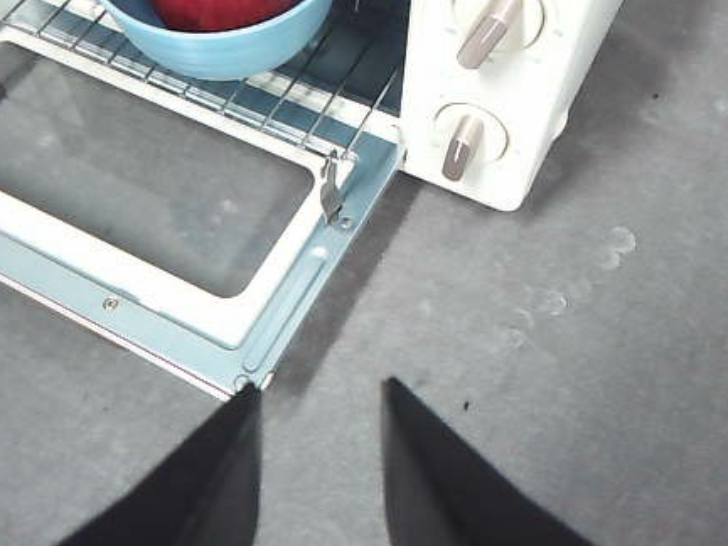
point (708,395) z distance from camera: 38 centimeters.
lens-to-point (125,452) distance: 36 centimeters.
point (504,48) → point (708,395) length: 20 centimeters.
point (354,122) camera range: 41 centimeters.
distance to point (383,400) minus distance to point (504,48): -18 centimeters.
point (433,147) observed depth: 39 centimeters.
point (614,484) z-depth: 36 centimeters.
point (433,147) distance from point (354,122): 5 centimeters.
